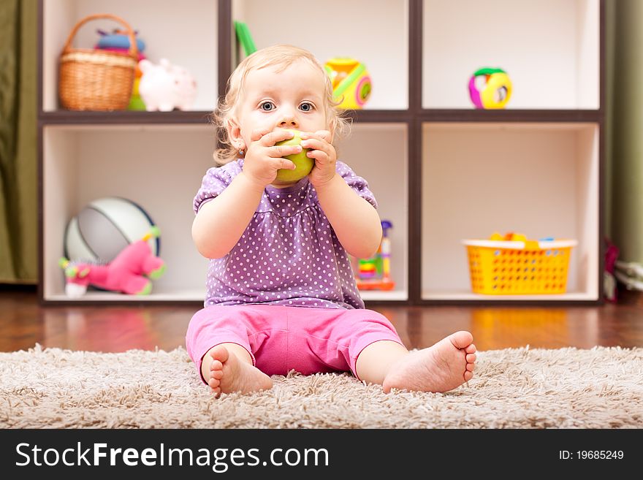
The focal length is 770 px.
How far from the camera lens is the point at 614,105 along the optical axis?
2346 millimetres

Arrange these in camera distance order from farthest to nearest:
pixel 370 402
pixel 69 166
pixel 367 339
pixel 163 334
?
1. pixel 69 166
2. pixel 163 334
3. pixel 367 339
4. pixel 370 402

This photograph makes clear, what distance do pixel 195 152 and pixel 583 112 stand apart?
1.14 meters

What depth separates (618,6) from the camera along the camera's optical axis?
235cm

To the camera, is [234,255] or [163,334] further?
[163,334]

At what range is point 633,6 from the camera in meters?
2.23

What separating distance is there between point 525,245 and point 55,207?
1.30m

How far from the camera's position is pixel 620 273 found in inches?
88.3

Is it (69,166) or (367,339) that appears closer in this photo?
(367,339)

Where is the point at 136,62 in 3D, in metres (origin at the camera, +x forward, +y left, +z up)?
(2.19, 0.53, 0.51)

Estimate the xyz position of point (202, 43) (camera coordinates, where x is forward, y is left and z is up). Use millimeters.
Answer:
(2373, 369, 608)

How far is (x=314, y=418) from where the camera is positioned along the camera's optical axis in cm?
72

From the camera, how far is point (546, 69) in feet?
7.75

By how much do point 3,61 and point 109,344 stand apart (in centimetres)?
140

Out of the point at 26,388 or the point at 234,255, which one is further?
the point at 234,255

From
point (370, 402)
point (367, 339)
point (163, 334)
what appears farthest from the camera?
point (163, 334)

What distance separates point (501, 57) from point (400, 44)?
0.32 metres

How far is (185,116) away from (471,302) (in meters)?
0.90

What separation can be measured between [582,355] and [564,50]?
1454 millimetres

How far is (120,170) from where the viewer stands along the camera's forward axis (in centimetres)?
239

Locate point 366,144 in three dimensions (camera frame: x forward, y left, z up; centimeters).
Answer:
(236, -14, 29)

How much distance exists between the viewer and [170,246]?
2.38 metres

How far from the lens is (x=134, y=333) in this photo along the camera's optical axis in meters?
1.50
